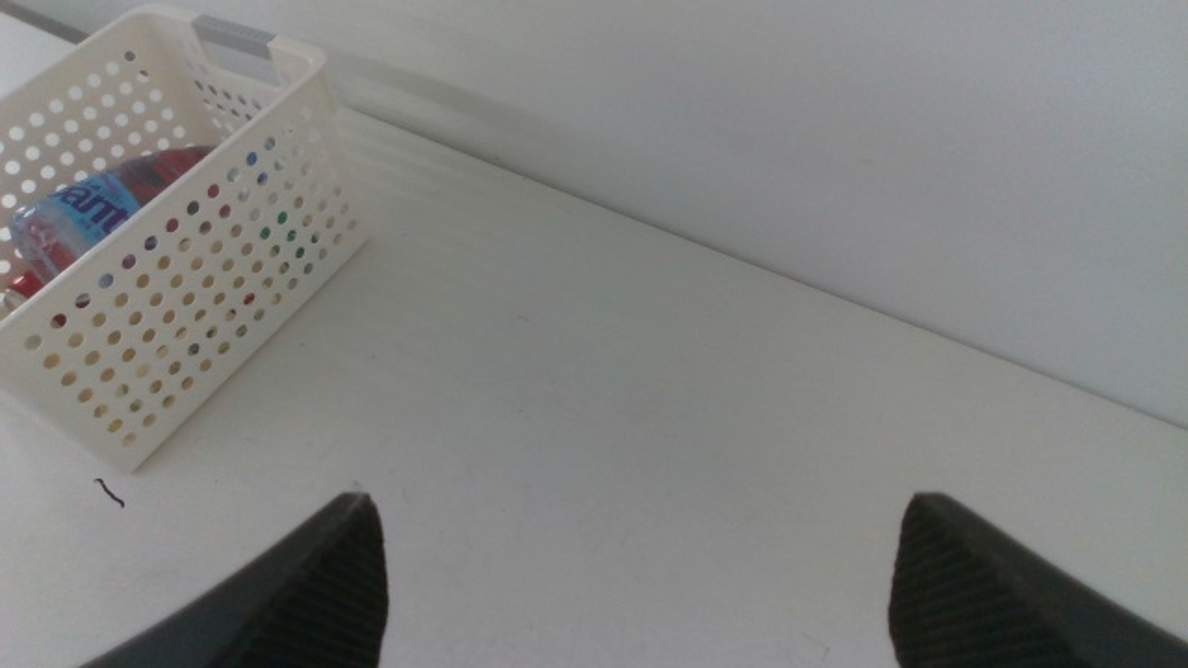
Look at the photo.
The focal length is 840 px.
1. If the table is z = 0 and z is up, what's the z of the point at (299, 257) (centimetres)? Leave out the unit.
3.7
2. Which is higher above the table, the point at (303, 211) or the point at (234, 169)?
point at (234, 169)
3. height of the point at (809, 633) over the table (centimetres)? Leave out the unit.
0.0
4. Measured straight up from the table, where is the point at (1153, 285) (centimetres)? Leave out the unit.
8.0
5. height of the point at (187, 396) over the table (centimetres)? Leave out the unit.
1.6
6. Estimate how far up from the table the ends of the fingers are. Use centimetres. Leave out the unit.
29.5
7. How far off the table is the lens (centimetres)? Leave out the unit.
40.7
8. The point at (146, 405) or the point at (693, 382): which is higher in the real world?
point at (146, 405)
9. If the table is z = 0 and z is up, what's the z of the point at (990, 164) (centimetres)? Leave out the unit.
12.4
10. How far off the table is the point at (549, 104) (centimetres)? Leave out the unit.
7.6
